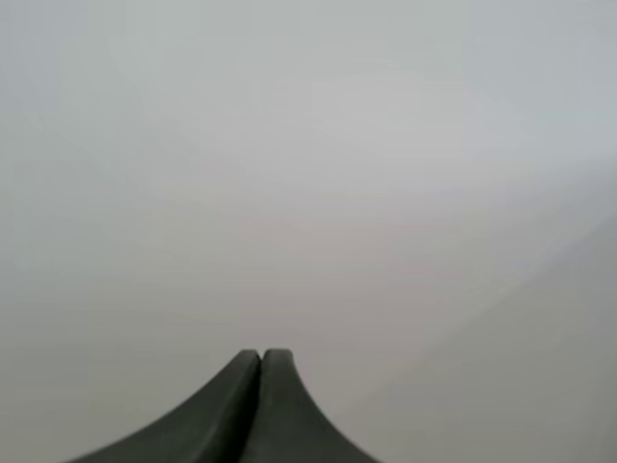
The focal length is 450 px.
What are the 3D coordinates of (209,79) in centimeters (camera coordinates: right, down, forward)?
(-10.1, -15.5, 46.6)

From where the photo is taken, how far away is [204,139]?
467 millimetres

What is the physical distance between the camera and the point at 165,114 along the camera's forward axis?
467mm

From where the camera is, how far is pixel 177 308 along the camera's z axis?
470mm

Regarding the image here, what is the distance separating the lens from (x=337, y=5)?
0.463 meters

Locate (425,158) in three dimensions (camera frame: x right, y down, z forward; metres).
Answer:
(0.120, -0.075, 0.465)

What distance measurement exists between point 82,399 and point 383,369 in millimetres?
319

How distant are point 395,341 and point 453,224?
0.442 feet

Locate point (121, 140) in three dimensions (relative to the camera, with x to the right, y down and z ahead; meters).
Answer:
(-0.191, -0.093, 0.467)

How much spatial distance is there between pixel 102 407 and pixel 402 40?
0.494 m

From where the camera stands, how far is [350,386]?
1.529 ft

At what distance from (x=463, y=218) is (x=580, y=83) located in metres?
0.185

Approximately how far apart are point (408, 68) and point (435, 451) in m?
0.400

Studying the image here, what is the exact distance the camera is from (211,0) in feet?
1.528

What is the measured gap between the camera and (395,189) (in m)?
0.465

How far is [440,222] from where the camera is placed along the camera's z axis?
0.465 metres

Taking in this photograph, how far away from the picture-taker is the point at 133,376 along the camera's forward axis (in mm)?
472

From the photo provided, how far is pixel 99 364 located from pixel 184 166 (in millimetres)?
227
